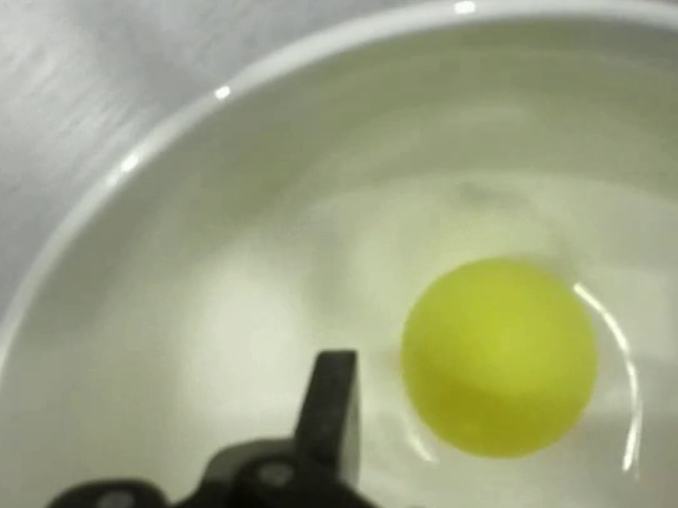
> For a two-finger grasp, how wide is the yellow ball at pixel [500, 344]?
3.9 centimeters.
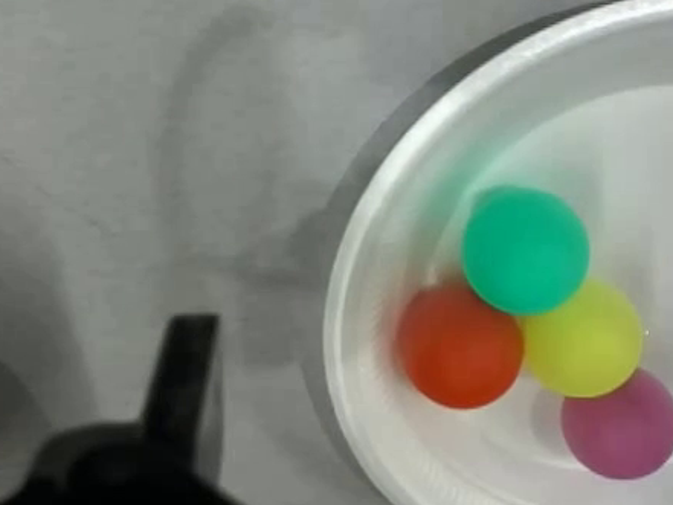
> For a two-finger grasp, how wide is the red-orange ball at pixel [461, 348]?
4.1 centimeters.
